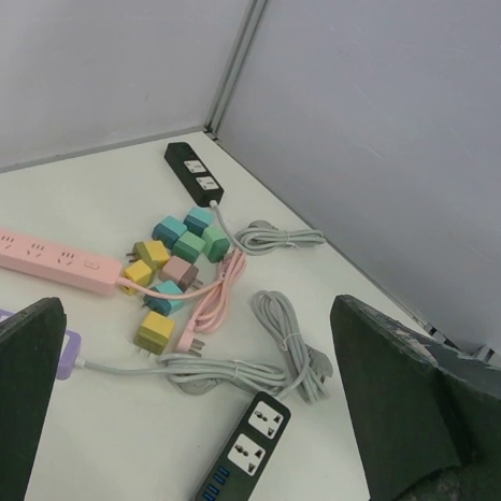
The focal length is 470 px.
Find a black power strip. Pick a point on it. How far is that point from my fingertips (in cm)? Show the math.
Where the fingertips would meet: pixel (196, 303), depth ~ 14.9 cm
Black power strip: pixel (231, 478), depth ~ 49.1 cm
Ahead = object depth - fingertip depth = 49.1 - 14.9 = 34.2 cm
Right of the fingertips ~ 3.3 cm
Down from the fingertips ~ 23.0 cm
Straight-line distance = sqrt(ahead**2 + right**2 + down**2) = sqrt(34.2**2 + 3.3**2 + 23.0**2) = 41.3 cm
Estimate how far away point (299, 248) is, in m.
0.85
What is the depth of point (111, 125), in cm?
89.5
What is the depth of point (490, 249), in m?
0.77
